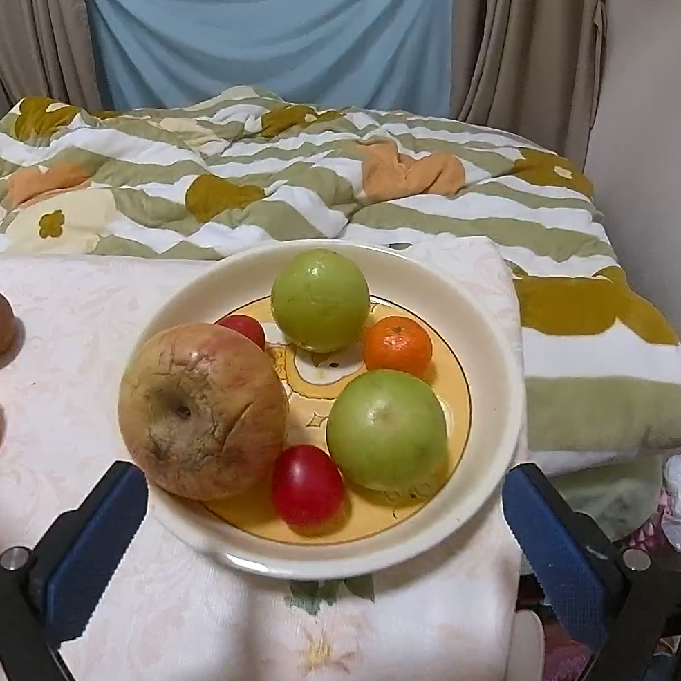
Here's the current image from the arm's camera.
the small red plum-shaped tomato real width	1 inch
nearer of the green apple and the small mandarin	the green apple
